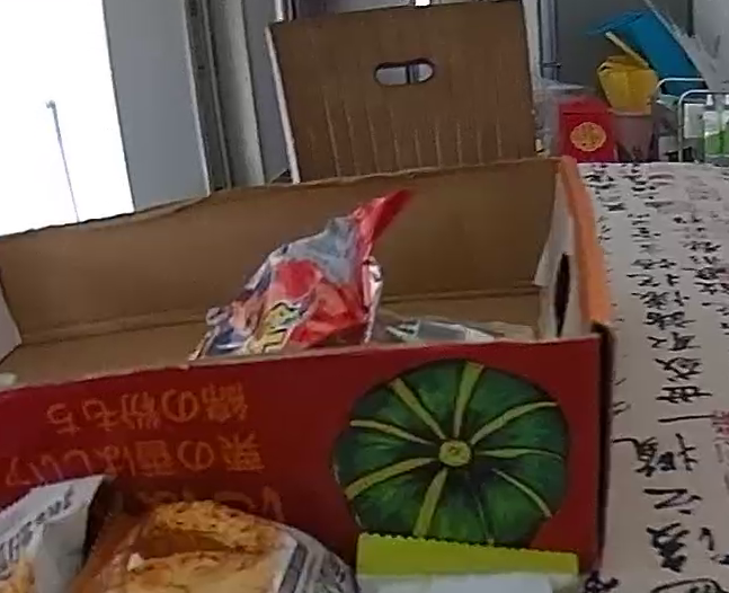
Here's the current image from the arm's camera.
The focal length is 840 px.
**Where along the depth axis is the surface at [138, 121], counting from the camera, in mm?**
3001 mm

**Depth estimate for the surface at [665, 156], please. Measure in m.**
2.093 m

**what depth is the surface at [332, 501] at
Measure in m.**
0.212 m

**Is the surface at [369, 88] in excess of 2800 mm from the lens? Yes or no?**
No

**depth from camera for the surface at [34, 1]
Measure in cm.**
269.6 cm

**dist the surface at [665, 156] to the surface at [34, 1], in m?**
2.146 m

